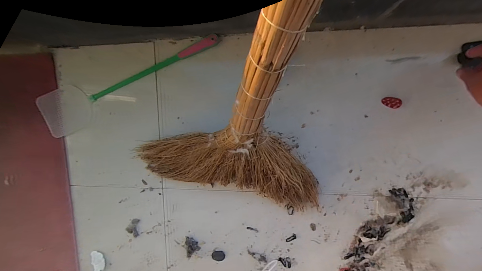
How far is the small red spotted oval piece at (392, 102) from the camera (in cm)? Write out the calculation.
Edge pixels: (380, 100), (402, 104)
Physical size ≈ 4.6 cm
Apparent size = sqrt((402 - 380)^2 + (104 - 100)^2) = 22 px
Focal length ≈ 220 px
Distance = focal length * physical size / apparent size = 220 * 4.6 / 22 = 46.0 cm
